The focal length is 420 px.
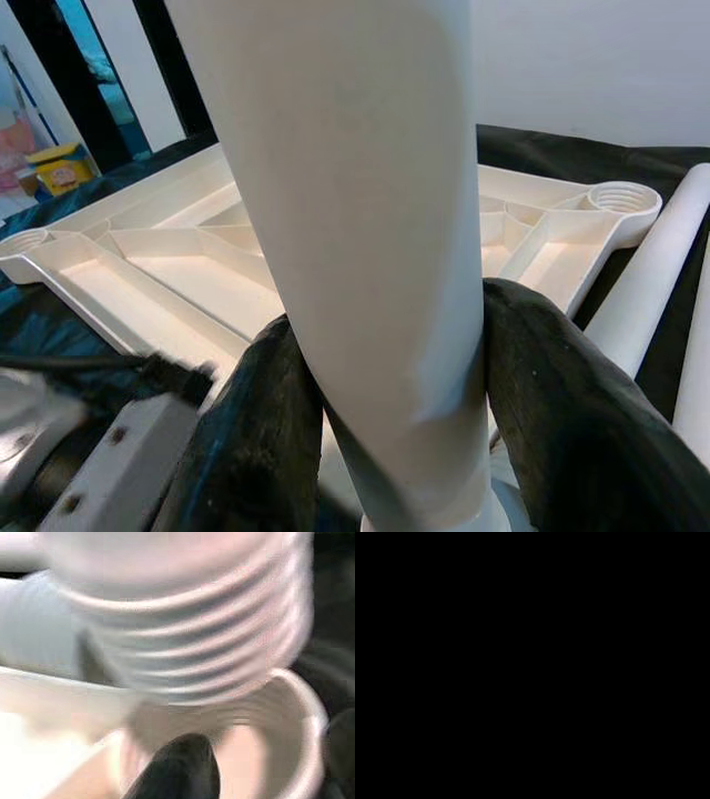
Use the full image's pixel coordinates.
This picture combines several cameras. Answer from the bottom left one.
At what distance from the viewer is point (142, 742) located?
0.477ft

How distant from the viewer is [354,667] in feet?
0.522

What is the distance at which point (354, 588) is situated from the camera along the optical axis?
19.1cm

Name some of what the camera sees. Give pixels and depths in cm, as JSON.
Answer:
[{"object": "corner socket", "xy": [265, 747], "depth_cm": 13.6}]

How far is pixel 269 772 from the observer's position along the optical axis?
129 mm

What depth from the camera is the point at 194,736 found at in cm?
8.5

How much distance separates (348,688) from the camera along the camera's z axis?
0.152 meters

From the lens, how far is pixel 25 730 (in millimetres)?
179
